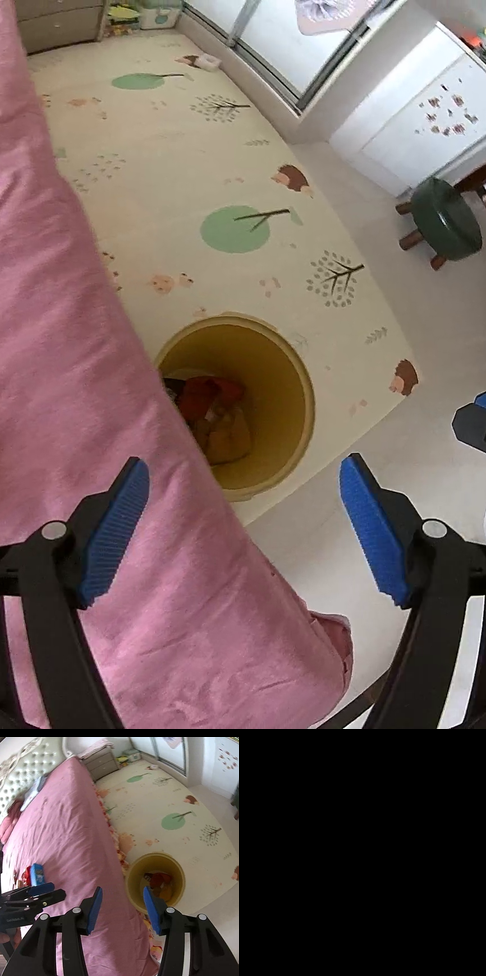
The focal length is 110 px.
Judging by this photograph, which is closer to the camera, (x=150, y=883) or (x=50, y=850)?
(x=50, y=850)

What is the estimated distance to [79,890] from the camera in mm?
307

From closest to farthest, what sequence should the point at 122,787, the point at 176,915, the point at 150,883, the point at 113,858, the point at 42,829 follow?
the point at 176,915 < the point at 113,858 < the point at 42,829 < the point at 150,883 < the point at 122,787

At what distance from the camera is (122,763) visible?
4.170ft

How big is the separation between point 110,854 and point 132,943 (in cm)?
33.9

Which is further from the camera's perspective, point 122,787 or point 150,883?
point 122,787

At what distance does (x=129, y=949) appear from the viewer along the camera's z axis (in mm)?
237

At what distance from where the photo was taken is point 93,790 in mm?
823

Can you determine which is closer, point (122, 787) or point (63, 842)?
point (63, 842)

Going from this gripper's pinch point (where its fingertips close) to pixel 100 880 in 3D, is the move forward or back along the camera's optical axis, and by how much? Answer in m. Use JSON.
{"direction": "forward", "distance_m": 0.189}

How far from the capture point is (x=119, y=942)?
23.5cm

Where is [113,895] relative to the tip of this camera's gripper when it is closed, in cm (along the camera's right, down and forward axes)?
(-2.2, 7.4, 19.1)

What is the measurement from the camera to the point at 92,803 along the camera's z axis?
0.598 meters

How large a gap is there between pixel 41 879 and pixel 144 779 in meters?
1.335

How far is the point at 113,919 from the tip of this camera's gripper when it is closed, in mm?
189

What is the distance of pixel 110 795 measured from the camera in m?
1.132

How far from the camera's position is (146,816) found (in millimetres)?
893

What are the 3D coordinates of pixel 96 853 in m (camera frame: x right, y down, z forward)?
(-0.075, -0.011, 0.366)

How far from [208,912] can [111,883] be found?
715mm

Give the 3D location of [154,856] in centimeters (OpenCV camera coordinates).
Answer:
(16.7, 0.0, 52.1)

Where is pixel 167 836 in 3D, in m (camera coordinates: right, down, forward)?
(0.353, -0.150, 0.781)

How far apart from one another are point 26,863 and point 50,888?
516 millimetres

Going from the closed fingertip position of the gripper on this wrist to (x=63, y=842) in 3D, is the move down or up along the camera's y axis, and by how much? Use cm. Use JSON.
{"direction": "up", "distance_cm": 9.4}

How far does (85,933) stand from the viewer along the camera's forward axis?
65mm

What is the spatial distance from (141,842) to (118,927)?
0.671 meters

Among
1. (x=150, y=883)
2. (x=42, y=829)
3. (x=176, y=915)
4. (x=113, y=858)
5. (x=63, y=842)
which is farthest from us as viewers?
(x=150, y=883)

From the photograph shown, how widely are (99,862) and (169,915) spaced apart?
0.300 metres
